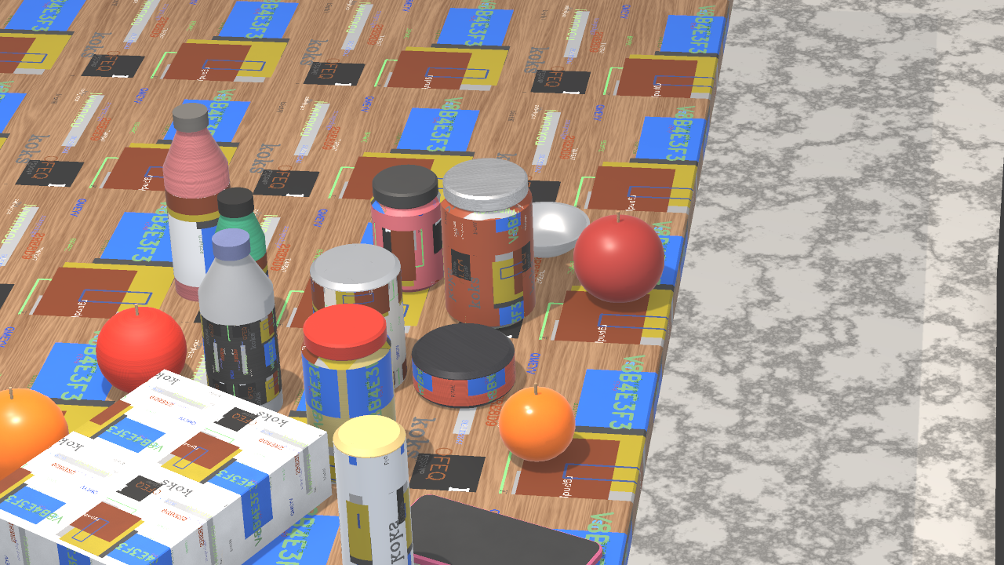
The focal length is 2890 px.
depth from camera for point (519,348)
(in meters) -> 2.44m
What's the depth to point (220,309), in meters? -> 2.30m
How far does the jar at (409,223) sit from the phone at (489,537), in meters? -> 0.39m
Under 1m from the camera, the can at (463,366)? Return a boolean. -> false
